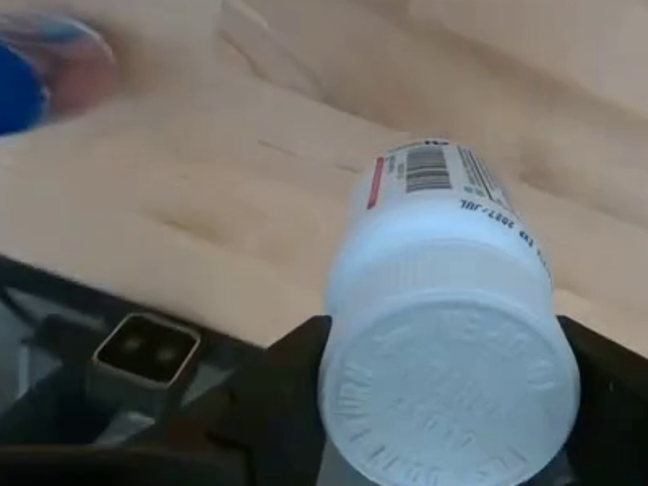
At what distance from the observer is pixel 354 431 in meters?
0.089

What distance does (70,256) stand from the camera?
0.316m

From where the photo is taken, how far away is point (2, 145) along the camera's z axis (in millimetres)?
293

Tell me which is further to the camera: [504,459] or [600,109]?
[600,109]

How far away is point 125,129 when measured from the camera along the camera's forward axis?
27.6cm

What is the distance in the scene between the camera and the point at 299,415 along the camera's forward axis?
78 millimetres

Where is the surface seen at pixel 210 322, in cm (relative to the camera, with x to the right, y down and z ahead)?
(-6.5, 4.6, 31.8)

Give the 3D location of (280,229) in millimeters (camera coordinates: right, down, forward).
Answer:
(-22, -7, 283)

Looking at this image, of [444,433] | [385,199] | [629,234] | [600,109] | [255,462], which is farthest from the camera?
[629,234]

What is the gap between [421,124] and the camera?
0.802 ft

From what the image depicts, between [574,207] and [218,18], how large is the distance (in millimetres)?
188

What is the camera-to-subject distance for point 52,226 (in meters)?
0.309

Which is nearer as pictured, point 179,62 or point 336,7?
point 336,7

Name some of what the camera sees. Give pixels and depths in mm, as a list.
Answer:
- white aspirin bottle (447, 332): 82 mm

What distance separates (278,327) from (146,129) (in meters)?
0.127

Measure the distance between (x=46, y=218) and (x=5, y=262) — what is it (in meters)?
0.043

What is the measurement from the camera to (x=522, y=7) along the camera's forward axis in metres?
0.215

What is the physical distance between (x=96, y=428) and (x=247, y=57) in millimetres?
201
